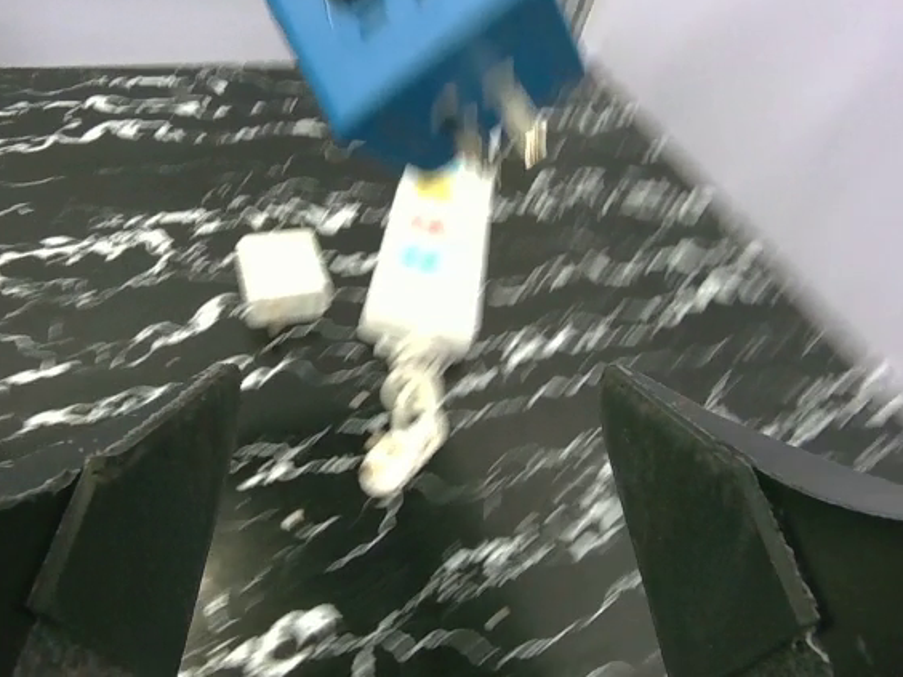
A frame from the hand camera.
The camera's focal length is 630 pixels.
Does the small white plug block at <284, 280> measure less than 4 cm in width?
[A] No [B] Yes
[A] No
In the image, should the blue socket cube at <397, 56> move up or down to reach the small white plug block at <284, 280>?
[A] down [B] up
[A] down
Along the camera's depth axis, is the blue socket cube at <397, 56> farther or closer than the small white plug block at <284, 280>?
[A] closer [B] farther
[A] closer
